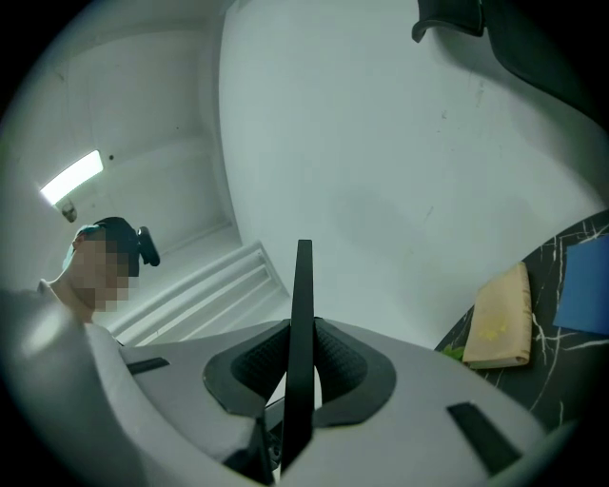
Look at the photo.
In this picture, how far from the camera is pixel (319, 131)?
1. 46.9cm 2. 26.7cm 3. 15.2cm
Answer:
1. 46.9cm
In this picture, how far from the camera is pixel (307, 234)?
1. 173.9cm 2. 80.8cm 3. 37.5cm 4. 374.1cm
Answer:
2. 80.8cm
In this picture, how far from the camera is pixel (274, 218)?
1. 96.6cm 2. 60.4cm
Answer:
1. 96.6cm
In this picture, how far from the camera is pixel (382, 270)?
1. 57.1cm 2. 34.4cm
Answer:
1. 57.1cm
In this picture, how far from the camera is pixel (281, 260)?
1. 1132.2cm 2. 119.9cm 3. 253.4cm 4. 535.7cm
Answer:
2. 119.9cm
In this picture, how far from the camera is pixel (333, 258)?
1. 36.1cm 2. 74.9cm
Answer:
2. 74.9cm
